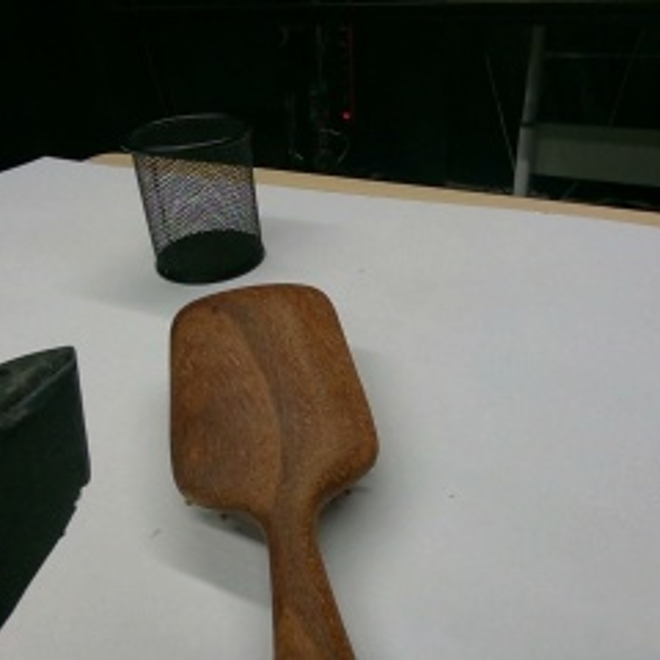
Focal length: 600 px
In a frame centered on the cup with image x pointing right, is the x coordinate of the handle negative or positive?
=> Positive.
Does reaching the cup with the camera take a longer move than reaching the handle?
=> Yes.
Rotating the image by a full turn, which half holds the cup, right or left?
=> Left.
